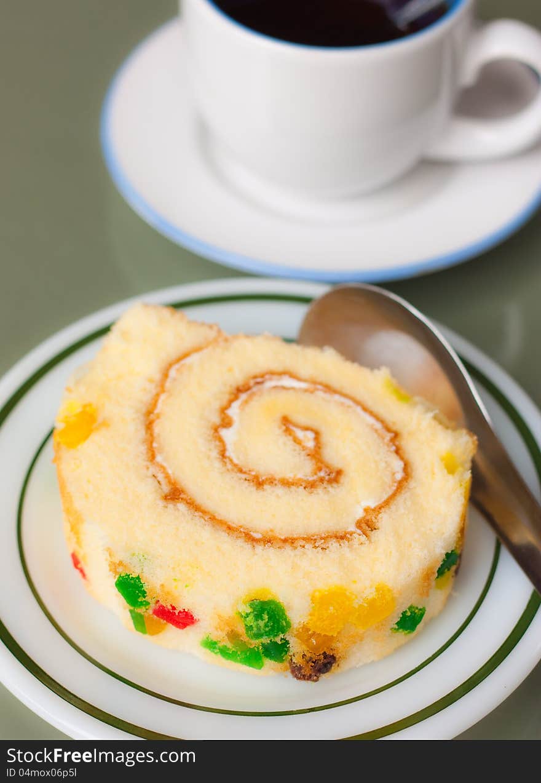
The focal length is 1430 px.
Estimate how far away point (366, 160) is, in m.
0.376
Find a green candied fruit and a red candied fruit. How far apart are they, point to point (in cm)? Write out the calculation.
Green candied fruit: pixel (235, 654), depth ≈ 28.1 cm
Red candied fruit: pixel (174, 616), depth ≈ 28.1 cm
Offset in the image plane ≈ 1.4 cm
Depth offset = 28.1 - 28.1 = 0.0 cm
Distance = √(offset in the image plane² + depth offset²) = √(1.4² + 0.0²) = 1.4 cm
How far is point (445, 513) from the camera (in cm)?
29.3
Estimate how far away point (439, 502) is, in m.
0.296
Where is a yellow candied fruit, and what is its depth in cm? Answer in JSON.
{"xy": [331, 610], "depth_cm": 27.6}
